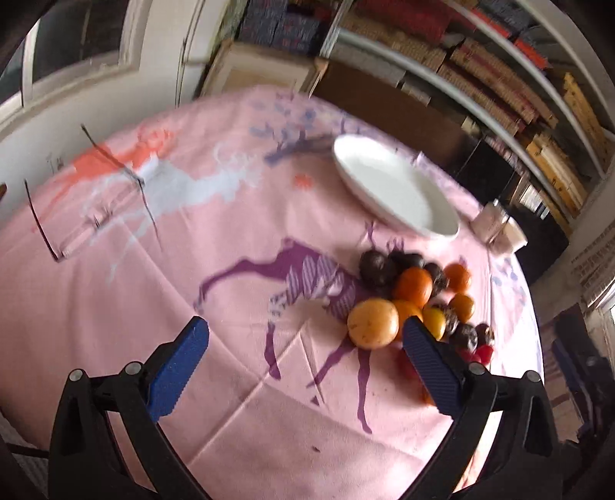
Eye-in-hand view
What's the z-distance of the pink deer-print tabletop near (192, 308) from the camera?
[A] 0.08 meters
[B] 0.16 meters
B
Depth reading at the spot at pixel (411, 157)?
[A] 0.54 meters
[B] 0.33 meters
A
Would the spot at pixel (394, 217) be farther from the viewpoint than the pale yellow fruit near (372, 323)?
[A] No
[B] Yes
B
If you stretched a string from the pink deer-print tabletop near (192, 308) straight to the pale yellow fruit near (372, 323), how long would it be?
[A] 0.14 meters
[B] 0.24 meters
A
